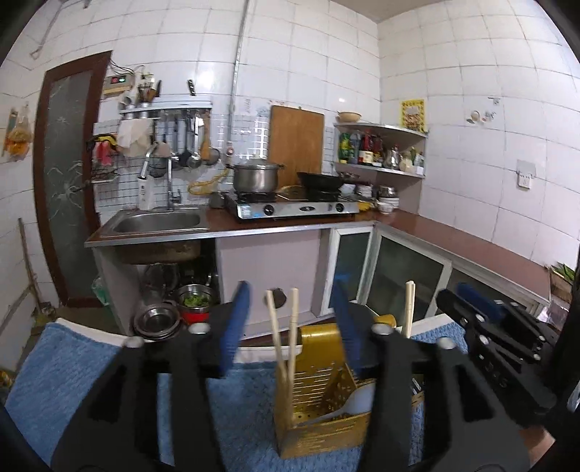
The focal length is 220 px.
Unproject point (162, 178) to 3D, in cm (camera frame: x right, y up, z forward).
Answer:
(-77.7, 32.8, 118.7)

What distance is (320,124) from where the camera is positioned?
5.050 ft

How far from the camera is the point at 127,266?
1056mm

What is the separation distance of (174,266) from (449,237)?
156.4 cm

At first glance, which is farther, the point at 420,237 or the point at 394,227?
the point at 394,227

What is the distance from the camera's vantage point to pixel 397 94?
154.3cm

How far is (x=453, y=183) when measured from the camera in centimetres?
124.3

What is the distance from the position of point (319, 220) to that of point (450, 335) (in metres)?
0.849

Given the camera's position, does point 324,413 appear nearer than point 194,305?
Yes

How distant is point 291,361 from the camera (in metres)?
0.179

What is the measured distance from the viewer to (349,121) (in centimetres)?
151.3

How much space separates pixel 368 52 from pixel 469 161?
4.544 feet

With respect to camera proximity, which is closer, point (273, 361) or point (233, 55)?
point (273, 361)

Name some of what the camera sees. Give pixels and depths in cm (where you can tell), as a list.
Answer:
- yellow perforated utensil holder (319, 399): 23.1 cm
- sink (156, 222): 97.5 cm
- blue towel (73, 381)
- white spoon (357, 399): 15.3 cm

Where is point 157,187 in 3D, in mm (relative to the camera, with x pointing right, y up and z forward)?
(-813, 270, 1191)

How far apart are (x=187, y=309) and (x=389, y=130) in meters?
1.764

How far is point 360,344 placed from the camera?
0.080 metres

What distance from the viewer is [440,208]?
1.368 m
